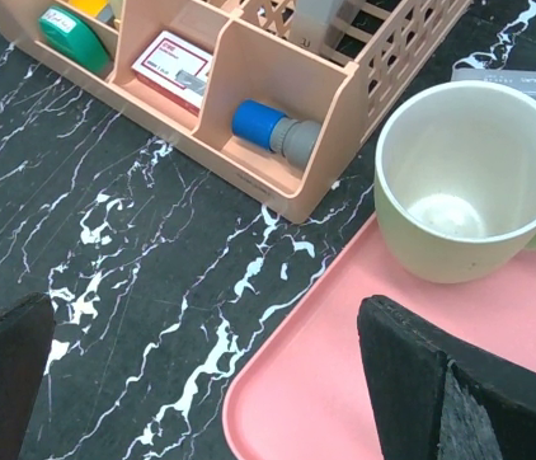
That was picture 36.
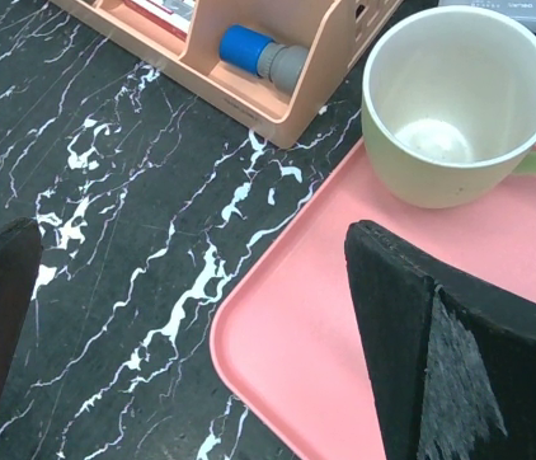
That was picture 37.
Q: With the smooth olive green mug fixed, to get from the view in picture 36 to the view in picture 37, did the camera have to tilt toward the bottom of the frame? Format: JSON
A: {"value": "yes"}
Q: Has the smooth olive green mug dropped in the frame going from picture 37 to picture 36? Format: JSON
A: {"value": "yes"}
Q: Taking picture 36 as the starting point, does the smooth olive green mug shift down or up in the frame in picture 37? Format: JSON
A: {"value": "up"}
